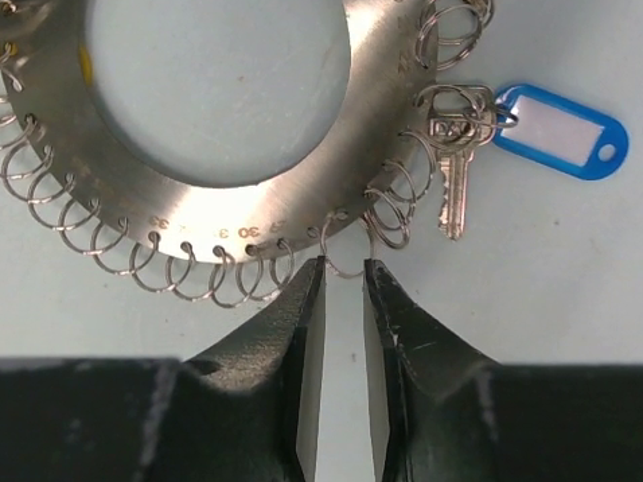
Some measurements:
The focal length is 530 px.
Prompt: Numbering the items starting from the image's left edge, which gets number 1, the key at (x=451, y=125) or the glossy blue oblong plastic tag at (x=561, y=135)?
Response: the key

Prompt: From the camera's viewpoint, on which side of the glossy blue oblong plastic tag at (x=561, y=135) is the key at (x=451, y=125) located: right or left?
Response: left

